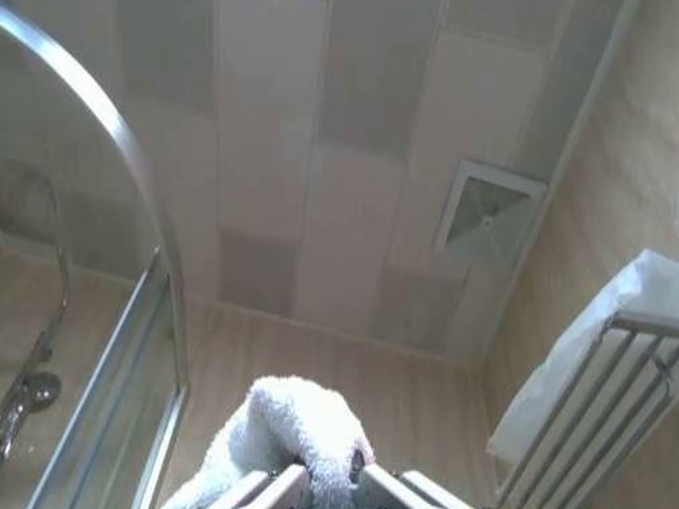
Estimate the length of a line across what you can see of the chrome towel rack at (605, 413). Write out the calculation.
Real size: about 17.3 cm
Edges: (568, 381), (639, 443)
Size in pixels = sqrt((639 - 568)^2 + (443 - 381)^2) = 94 px
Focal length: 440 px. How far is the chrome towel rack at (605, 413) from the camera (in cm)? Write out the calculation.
Distance from the camera = focal length * real size / size in pixels = 440 * 17.3 / 94 = 81.0 cm
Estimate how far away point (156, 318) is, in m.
1.18
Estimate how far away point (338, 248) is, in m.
1.52
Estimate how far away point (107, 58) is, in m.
1.31
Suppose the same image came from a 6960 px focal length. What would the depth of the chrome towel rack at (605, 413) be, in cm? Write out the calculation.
Distance from the camera = focal length * real size / size in pixels = 6960 * 17.3 / 94 = 1280.9 cm
